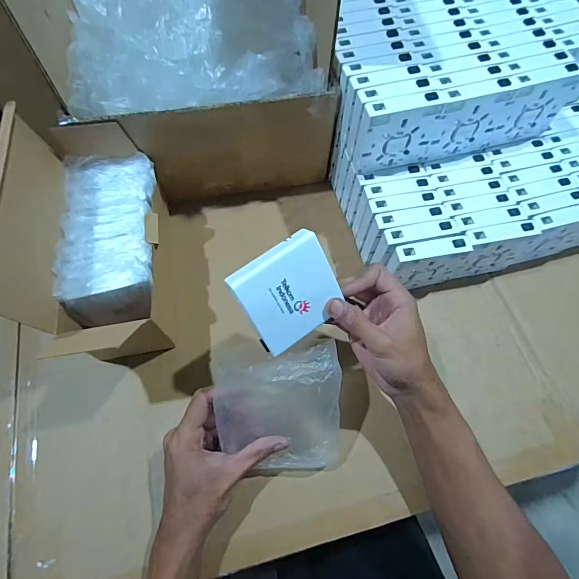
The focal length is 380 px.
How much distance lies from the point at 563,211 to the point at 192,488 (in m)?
0.496

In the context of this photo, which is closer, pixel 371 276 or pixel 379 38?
pixel 371 276

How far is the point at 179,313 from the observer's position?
47.4 centimetres

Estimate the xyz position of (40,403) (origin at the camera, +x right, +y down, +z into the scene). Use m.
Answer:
(-0.279, 0.128, 0.429)

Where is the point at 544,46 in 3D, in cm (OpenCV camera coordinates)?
(29.2, -27.9, 43.8)

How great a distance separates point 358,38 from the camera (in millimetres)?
439

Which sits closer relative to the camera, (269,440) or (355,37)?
(269,440)

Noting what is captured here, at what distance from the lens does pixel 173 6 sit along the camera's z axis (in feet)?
1.431

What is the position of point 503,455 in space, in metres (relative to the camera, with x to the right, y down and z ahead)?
(0.239, 0.185, 0.427)

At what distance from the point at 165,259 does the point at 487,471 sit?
42.7cm

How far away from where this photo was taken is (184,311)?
0.475m

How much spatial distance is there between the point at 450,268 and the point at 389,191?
12.0cm

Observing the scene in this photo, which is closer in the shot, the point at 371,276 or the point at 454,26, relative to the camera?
the point at 371,276

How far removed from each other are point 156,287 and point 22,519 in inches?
10.62

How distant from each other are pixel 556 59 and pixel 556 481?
1.054 m

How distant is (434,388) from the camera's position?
0.352 metres

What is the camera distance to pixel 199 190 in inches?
20.73

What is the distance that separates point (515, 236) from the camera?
0.435 m

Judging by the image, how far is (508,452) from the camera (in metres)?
0.424

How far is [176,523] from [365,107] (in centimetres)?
43.5

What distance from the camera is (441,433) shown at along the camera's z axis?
348mm
